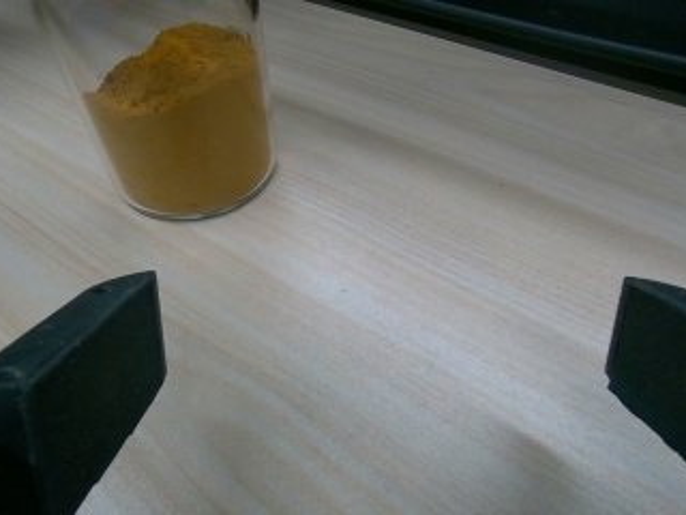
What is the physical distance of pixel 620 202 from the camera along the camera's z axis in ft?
0.767

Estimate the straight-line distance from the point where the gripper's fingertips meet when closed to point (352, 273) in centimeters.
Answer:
9.6

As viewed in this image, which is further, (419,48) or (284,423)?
(419,48)

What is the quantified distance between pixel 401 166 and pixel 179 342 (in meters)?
0.147

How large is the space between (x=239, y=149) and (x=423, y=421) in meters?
0.143

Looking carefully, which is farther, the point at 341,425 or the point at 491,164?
the point at 491,164

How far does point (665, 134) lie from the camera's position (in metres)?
0.271

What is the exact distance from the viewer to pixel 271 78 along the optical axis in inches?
12.64

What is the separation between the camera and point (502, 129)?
0.277 metres

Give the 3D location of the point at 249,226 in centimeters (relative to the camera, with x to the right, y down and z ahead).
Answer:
(-4.6, -1.5, 22.9)

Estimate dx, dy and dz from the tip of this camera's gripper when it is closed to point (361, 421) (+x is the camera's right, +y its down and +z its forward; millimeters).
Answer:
(-2, 51, 52)

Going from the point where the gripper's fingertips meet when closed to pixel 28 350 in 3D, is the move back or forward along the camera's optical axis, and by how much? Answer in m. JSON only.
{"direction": "back", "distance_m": 0.053}

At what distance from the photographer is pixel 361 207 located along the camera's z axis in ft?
0.775

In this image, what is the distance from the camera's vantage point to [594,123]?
0.279 m

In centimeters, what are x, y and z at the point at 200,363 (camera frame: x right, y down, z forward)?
(-5.5, 4.1, 18.0)

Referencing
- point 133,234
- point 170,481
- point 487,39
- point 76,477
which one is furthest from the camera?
point 487,39

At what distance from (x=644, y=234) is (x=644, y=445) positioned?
10.5cm

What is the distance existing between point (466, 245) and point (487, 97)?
0.438ft

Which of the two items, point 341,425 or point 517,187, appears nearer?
point 341,425

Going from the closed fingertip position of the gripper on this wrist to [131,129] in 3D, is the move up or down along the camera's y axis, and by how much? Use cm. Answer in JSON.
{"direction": "up", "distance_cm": 6.0}

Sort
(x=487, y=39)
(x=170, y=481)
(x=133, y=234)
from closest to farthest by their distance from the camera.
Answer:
(x=170, y=481) < (x=133, y=234) < (x=487, y=39)

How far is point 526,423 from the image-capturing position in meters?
0.162

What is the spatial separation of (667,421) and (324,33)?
35.9 centimetres

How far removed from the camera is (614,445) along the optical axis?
0.513 feet

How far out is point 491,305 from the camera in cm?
19.6

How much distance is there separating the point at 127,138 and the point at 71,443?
0.166 metres

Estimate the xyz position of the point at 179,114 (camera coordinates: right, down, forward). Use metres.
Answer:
(-0.067, -0.059, 0.191)
